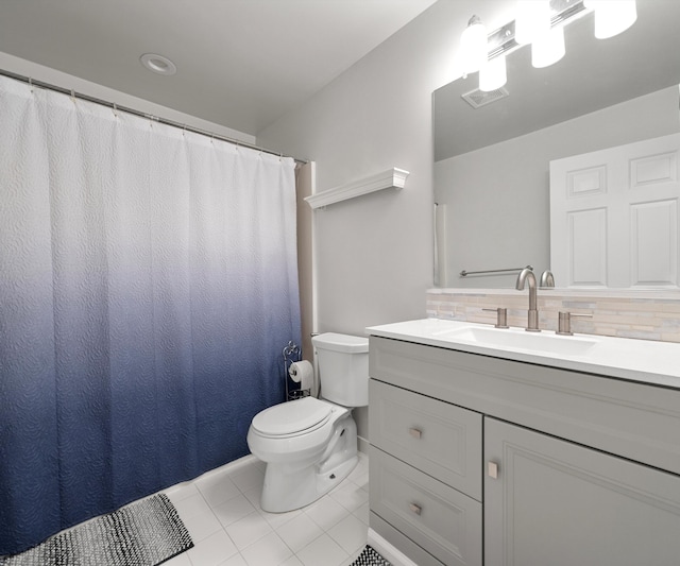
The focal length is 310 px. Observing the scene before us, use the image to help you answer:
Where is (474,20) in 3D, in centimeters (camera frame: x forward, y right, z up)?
(126, 55, 107)

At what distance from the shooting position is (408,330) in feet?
3.89

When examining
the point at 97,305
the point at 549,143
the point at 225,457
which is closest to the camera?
the point at 549,143

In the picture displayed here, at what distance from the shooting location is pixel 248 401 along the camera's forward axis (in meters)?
1.92

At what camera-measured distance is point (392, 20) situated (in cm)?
158

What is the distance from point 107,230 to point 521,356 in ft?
5.75

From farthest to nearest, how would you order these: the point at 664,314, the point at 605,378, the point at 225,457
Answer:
the point at 225,457, the point at 664,314, the point at 605,378

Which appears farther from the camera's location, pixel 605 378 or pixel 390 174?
pixel 390 174

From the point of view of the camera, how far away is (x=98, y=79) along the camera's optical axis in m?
1.95

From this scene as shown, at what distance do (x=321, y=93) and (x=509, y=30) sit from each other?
48.0 inches

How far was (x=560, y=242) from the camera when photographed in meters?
1.16

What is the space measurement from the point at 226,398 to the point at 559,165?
6.54 feet

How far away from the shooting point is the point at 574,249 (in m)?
1.12

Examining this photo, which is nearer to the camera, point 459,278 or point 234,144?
point 459,278

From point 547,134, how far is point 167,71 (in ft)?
6.99

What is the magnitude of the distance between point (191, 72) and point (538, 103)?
194 cm

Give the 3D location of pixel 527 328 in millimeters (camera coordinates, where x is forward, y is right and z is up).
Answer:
(1169, 710, -173)

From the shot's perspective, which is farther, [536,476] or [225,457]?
[225,457]

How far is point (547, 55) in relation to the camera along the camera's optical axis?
1.17 metres

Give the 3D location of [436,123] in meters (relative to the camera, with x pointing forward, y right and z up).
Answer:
(1.50, 0.47, 0.77)

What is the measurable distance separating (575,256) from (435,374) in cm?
68

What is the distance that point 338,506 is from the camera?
4.91 feet

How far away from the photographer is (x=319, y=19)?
5.14 ft
